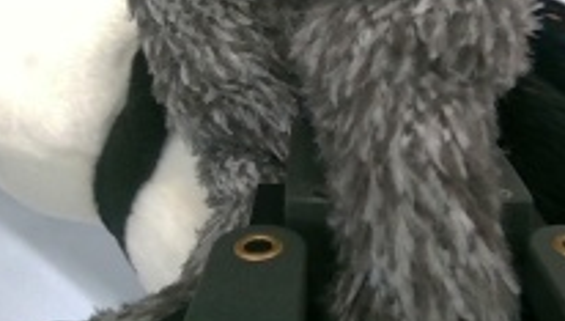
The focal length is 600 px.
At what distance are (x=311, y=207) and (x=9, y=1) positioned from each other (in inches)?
5.69

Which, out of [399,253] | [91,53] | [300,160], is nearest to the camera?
[399,253]

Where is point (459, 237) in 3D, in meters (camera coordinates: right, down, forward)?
(0.020, 0.009, 0.068)

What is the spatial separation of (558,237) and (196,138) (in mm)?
65

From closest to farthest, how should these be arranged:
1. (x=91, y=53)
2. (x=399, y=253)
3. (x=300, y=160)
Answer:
(x=399, y=253)
(x=300, y=160)
(x=91, y=53)

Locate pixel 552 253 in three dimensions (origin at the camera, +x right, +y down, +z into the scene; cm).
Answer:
(3.3, 1.2, 7.2)

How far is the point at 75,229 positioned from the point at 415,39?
0.779 ft

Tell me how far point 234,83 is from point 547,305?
5.8cm

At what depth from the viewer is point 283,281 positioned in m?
0.069

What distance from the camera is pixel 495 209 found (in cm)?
7.2

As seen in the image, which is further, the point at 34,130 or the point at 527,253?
the point at 34,130

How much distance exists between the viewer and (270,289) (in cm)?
6.8

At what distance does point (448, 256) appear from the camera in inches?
2.67

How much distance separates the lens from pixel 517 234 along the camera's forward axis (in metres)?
0.078

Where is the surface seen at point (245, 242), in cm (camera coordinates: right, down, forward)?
(-0.4, 1.0, 7.7)

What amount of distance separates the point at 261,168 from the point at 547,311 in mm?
56

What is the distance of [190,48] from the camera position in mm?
99

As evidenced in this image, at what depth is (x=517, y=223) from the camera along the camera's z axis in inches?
3.12

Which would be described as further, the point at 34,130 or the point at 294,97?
the point at 34,130

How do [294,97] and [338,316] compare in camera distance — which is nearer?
[338,316]

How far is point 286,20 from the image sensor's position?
90mm

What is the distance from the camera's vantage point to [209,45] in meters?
0.098
